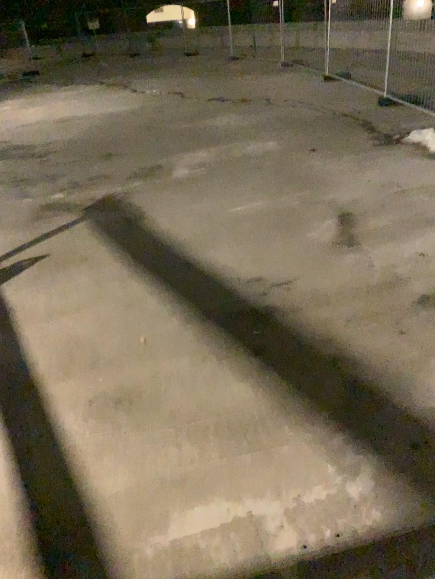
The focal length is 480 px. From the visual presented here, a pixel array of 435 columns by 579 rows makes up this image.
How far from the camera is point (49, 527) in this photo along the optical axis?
2002 mm

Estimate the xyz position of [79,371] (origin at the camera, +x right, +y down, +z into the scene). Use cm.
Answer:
(-80, 51, 282)

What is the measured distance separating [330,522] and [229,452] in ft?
1.79

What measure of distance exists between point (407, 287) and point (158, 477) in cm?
212

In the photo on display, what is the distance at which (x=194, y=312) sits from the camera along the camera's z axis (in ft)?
10.6

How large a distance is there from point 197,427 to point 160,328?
88 centimetres

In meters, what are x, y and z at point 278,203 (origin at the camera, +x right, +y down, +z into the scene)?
(0.61, -0.78, 4.73)

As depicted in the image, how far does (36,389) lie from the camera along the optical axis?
271cm

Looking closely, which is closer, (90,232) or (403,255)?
(403,255)

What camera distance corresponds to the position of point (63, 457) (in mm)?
2305

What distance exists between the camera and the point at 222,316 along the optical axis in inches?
125

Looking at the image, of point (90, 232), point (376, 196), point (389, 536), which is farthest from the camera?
point (376, 196)

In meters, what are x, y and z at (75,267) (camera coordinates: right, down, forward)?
(-1.14, -0.13, 3.88)

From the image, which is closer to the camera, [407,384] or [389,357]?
[407,384]

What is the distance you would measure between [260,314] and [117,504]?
4.92ft

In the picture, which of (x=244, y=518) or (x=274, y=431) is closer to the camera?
(x=244, y=518)

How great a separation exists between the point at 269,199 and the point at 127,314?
7.28ft

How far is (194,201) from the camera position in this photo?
4.93 meters

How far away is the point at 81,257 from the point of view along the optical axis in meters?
4.01

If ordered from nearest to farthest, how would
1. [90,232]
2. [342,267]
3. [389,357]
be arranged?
[389,357]
[342,267]
[90,232]

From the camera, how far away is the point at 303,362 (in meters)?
2.74

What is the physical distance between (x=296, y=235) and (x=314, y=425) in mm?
2067

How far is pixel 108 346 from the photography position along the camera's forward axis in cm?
300
